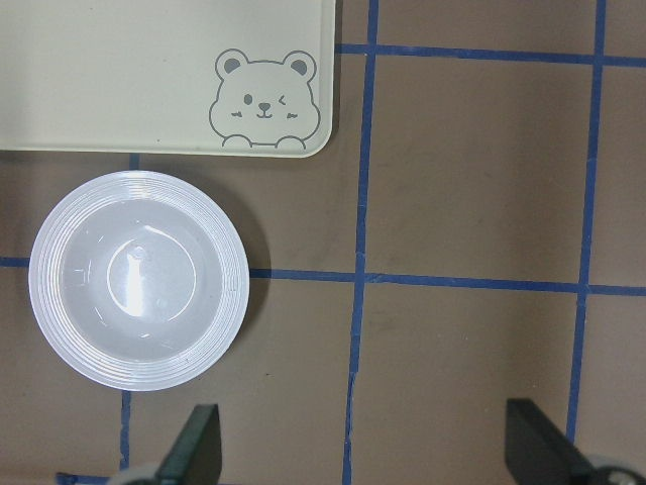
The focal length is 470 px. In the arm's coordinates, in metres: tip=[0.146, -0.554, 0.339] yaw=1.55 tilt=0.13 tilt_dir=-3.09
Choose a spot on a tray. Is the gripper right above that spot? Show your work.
Tray: pixel (151, 76)
Spot straight below the gripper: (341, 301)
Error right in the picture ~ -0.193 m
Error up in the picture ~ 0.241 m
Picture right, in the arm's axes = (cos(yaw), sin(yaw)) = (cos(1.55), sin(1.55)) = (0.021, 1.000)
Picture up, in the arm's axes = (-sin(yaw), cos(yaw)) = (-1.000, 0.021)
Move = error right * picture right + error up * picture up = -0.193 * (0.021, 1.000) + 0.241 * (-1.000, 0.021) = (-0.245, -0.188) m
Goal = tip + move = (0.146, -0.554) + (-0.245, -0.188) = (-0.099, -0.742) m
Length of the move = sqrt((-0.245)**2 + (-0.188)**2) = 0.309 m
Lined up (within 0.02 m)? 0.309 >= 0.02, so no
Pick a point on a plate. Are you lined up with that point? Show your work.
Plate: pixel (139, 270)
Spot straight below the gripper: (341, 301)
Error right in the picture ~ -0.213 m
Error up in the picture ~ 0.038 m
Picture right, in the arm's axes = (cos(yaw), sin(yaw)) = (cos(1.55), sin(1.55)) = (0.021, 1.000)
Picture up, in the arm's axes = (-sin(yaw), cos(yaw)) = (-1.000, 0.021)
Move = error right * picture right + error up * picture up = -0.213 * (0.021, 1.000) + 0.038 * (-1.000, 0.021) = (-0.042, -0.212) m
Goal = tip + move = (0.146, -0.554) + (-0.042, -0.212) = (0.104, -0.766) m
Length of the move = sqrt((-0.042)**2 + (-0.212)**2) = 0.216 m
Lined up (within 0.02 m)? 0.216 >= 0.02, so no
